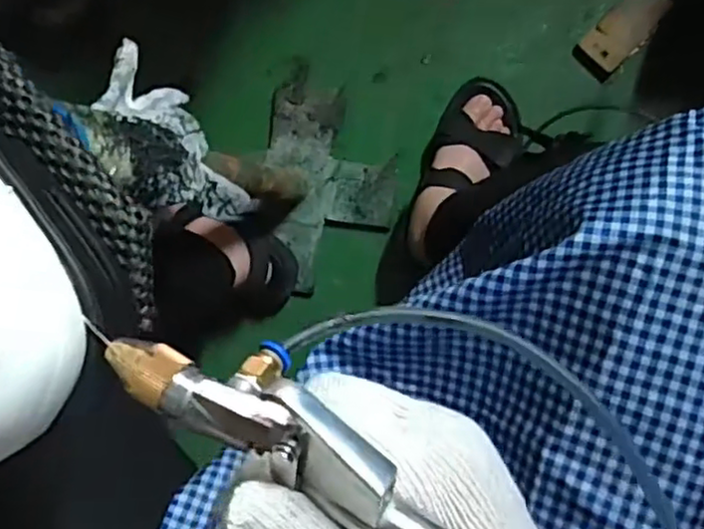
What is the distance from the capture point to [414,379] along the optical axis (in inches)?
18.65

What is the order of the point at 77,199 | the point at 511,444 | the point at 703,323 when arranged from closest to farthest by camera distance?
1. the point at 77,199
2. the point at 703,323
3. the point at 511,444

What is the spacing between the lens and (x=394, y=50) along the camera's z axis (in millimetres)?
883

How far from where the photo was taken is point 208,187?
18.76 inches

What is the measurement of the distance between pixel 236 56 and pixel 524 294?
0.669m

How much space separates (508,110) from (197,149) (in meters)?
0.497

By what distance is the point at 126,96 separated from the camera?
1.504 feet

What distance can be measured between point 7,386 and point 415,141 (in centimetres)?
74.9

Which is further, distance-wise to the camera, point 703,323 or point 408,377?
point 408,377

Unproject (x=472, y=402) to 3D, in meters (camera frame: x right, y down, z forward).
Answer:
(0.082, 0.094, 0.454)

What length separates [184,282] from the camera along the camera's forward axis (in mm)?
788

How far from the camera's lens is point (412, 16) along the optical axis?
872 mm

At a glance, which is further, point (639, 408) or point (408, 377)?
point (408, 377)

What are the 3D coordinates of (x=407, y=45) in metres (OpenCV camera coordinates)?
(0.075, -0.296, 0.880)

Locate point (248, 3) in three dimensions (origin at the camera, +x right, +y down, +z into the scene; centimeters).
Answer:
(-14.4, -36.3, 91.7)

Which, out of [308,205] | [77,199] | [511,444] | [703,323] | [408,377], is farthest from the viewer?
[308,205]

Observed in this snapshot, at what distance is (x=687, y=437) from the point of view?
367mm

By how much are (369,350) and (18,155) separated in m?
0.277

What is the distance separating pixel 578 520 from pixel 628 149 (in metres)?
0.229

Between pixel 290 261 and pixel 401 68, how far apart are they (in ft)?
0.984

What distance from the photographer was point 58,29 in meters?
0.891

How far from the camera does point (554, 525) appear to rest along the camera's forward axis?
0.397 m

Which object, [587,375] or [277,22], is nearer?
[587,375]
